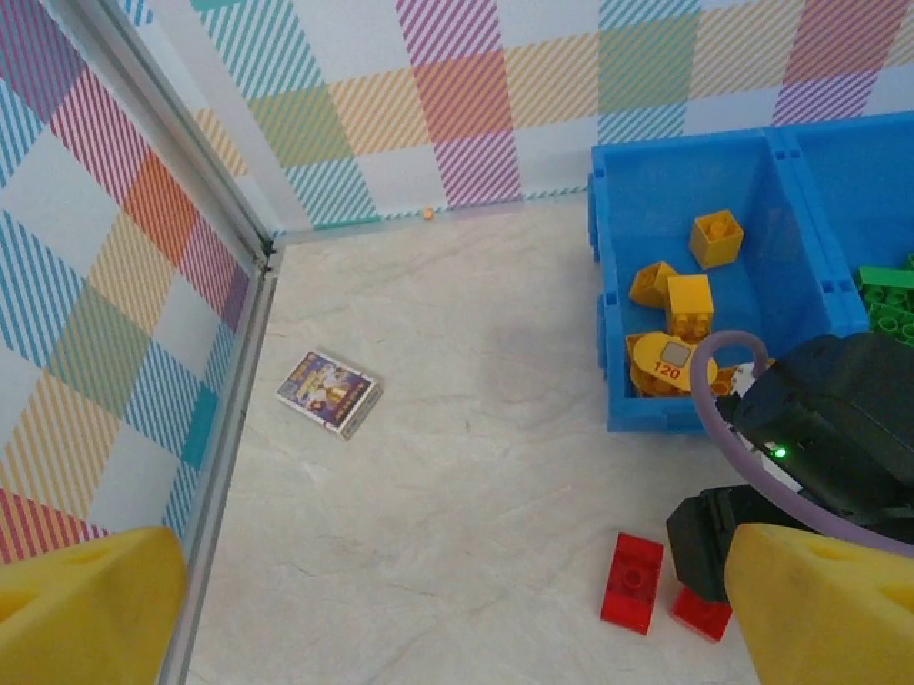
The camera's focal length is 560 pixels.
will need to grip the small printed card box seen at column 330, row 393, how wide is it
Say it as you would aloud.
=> sixty-one millimetres
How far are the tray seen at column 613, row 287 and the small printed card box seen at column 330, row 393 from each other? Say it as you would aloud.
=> two hundred seventy-two millimetres
